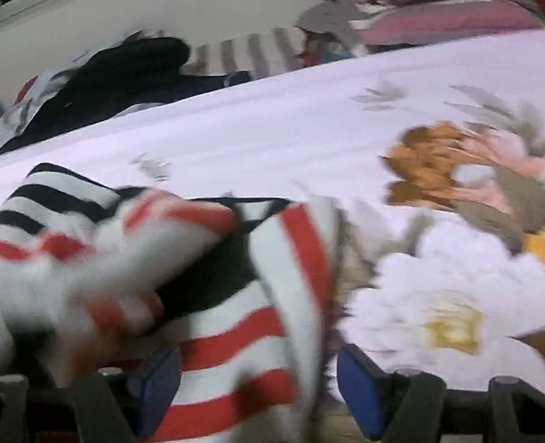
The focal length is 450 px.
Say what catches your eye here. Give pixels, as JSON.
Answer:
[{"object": "sweater", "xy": [150, 260]}]

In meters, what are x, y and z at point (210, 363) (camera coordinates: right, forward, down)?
(-0.030, 0.211, 0.070)

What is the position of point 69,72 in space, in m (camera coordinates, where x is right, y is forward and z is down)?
(-0.629, 1.248, -0.473)

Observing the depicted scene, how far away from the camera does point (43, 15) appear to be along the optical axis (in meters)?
1.598

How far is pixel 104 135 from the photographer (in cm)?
49.0

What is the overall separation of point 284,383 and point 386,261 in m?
0.106

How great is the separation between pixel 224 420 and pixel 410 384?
12.4 centimetres

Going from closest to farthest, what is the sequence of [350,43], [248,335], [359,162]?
[248,335], [359,162], [350,43]

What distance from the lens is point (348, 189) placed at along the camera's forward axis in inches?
12.62

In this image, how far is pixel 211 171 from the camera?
1.244ft

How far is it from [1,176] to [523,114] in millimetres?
575

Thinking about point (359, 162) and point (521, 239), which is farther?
point (359, 162)

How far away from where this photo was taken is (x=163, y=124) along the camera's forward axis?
1.554 feet

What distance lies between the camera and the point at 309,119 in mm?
413

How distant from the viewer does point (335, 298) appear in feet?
0.821

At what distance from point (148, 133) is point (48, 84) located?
1019 millimetres

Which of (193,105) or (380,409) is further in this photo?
(193,105)

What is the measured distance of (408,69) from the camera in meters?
0.453
